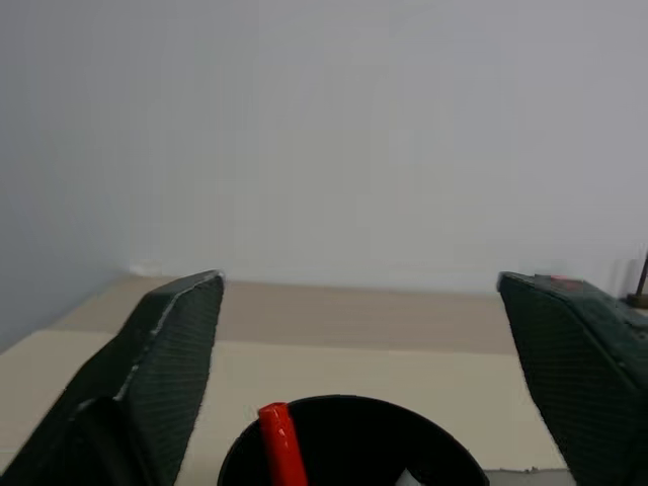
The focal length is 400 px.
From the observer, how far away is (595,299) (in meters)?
0.07

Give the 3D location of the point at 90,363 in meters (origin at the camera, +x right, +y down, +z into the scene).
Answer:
(-0.036, 0.019, 0.062)

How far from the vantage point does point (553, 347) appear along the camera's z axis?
0.07m

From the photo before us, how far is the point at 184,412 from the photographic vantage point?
0.244 ft

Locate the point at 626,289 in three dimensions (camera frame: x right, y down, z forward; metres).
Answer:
(0.564, 0.084, 0.737)

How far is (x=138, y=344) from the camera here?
62 mm

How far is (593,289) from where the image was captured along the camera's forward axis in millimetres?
75

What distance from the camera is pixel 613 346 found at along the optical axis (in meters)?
0.06

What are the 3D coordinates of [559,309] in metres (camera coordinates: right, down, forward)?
(0.043, 0.012, 0.072)

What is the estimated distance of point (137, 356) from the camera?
0.06 m

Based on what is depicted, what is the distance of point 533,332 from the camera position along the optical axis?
8.3 cm

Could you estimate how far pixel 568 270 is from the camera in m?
0.73
